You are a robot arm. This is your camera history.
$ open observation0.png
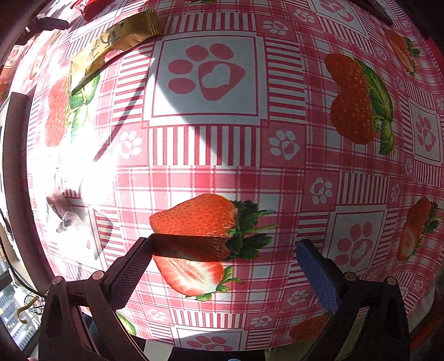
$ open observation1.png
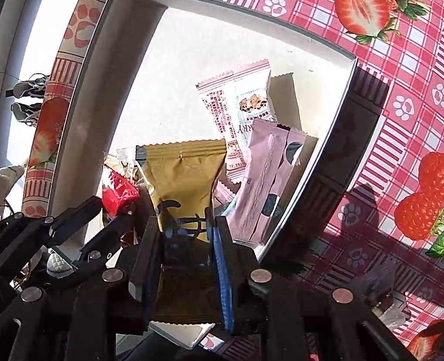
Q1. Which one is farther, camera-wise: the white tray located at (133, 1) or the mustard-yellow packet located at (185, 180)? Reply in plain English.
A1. The white tray lies farther out.

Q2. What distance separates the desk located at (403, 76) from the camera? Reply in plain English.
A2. 17.0 cm or so.

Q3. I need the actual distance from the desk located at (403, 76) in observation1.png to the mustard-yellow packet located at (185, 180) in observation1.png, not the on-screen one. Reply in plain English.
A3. Best guess: 19.2 cm.

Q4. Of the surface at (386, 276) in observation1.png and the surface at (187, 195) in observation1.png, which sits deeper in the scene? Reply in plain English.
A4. Looks like the surface at (386, 276) in observation1.png.

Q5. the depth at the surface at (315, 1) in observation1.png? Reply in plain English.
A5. Approximately 17.9 cm.

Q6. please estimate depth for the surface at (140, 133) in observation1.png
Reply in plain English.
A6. Roughly 24.2 cm from the viewpoint.

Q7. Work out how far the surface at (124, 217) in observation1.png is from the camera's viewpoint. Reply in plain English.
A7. The depth is 19.5 cm.

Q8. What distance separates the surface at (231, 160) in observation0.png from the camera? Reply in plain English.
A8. 11.4 cm.

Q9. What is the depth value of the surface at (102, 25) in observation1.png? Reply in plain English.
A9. About 20.0 cm from the camera.

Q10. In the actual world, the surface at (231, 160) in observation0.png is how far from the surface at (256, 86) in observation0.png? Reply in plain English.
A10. The distance is about 5.6 cm.

